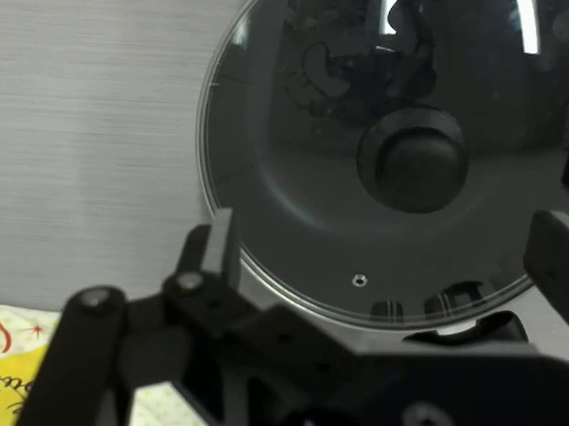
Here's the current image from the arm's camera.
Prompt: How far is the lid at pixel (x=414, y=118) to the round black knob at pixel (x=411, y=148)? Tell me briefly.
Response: roughly 1.9 cm

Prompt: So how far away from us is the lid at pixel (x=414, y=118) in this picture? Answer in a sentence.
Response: Its depth is about 27.9 cm.

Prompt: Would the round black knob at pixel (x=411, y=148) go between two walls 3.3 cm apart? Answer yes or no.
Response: no

